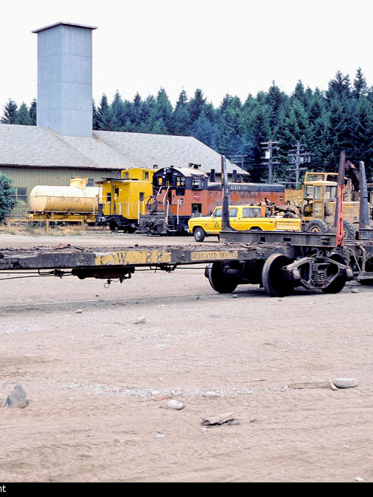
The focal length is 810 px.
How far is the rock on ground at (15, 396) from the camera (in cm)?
697.7
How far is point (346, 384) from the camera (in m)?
7.801
